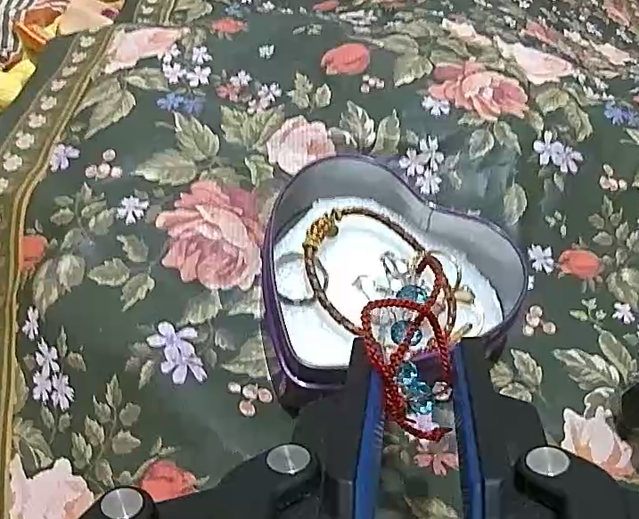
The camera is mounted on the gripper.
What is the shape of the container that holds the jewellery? Heart-shaped
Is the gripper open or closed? Partly open
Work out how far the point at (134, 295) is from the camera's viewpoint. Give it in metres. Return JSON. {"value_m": 0.214}
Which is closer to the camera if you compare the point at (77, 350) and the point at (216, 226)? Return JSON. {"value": "point at (77, 350)"}
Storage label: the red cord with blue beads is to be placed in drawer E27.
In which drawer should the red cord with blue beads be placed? It should be placed in drawer E27.
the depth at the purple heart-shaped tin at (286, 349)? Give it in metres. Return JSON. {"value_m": 0.171}
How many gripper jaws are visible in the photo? Two gripper jaws are visible.
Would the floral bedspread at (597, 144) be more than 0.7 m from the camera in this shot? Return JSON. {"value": false}
